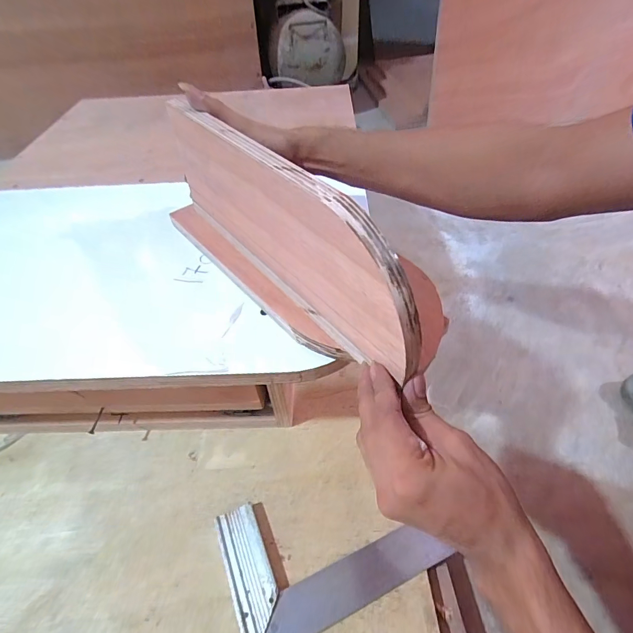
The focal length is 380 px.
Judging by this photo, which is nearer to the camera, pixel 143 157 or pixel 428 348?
pixel 428 348

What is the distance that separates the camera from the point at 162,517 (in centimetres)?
44.9

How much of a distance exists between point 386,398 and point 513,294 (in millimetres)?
569

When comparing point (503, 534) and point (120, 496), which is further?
point (120, 496)

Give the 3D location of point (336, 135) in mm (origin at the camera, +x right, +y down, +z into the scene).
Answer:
(21, -189, 399)

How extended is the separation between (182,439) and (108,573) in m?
0.16

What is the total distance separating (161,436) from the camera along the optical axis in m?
0.52

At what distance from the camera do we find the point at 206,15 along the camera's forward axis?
3.391ft

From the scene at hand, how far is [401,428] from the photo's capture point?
0.26m

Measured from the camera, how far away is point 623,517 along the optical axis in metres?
0.47

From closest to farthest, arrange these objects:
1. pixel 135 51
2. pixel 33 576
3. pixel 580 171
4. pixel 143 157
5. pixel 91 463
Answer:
pixel 580 171 < pixel 33 576 < pixel 91 463 < pixel 143 157 < pixel 135 51

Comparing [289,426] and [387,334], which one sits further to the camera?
[289,426]

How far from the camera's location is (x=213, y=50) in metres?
1.10

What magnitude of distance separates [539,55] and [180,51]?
102.3 cm

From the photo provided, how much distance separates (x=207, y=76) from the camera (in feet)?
3.79

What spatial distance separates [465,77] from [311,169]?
93.4cm

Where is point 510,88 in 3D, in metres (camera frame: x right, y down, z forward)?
(0.575, -0.676, 1.132)

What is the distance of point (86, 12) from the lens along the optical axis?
1015mm

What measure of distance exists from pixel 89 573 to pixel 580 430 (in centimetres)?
64.6

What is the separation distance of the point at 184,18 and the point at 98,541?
1218mm

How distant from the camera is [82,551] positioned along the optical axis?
1.405 ft

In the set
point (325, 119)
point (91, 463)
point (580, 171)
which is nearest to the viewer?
point (580, 171)

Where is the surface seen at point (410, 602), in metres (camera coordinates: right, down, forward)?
(0.093, 0.284, 0.379)
